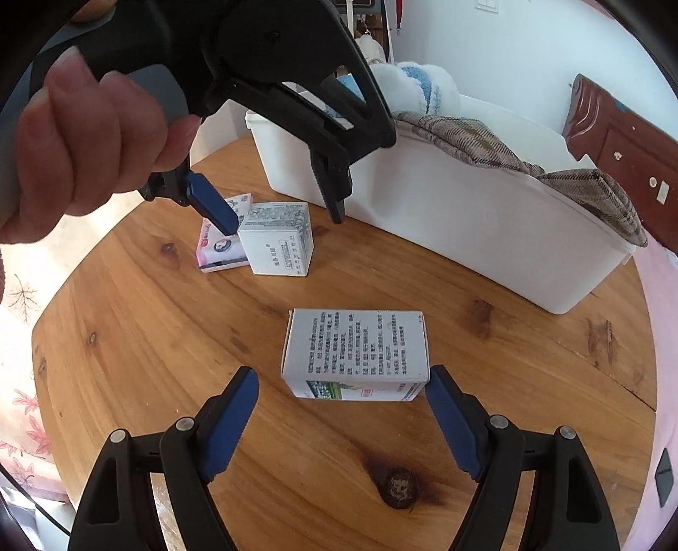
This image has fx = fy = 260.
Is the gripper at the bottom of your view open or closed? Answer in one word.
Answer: Open
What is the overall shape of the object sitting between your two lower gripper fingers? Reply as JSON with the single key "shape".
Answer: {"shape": "rectangular box"}
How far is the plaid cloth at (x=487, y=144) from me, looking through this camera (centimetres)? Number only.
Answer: 7.9
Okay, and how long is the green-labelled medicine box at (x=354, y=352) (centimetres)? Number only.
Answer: 6.0
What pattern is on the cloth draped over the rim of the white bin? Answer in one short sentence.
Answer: The cloth has a plaid pattern.
